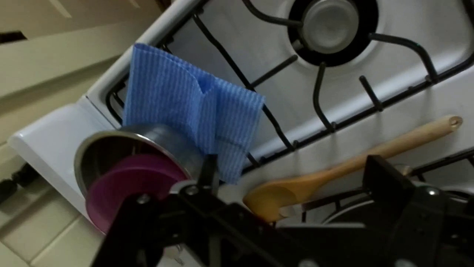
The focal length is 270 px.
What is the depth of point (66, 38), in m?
0.632
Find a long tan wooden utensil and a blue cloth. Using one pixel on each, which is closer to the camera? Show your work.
Long tan wooden utensil: pixel (285, 192), depth: about 41.2 cm
Blue cloth: pixel (182, 98), depth: about 35.2 cm
Compare the depths: 35.2 < 41.2
Closer to the camera: blue cloth
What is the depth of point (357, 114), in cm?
34.0
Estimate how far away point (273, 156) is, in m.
0.407
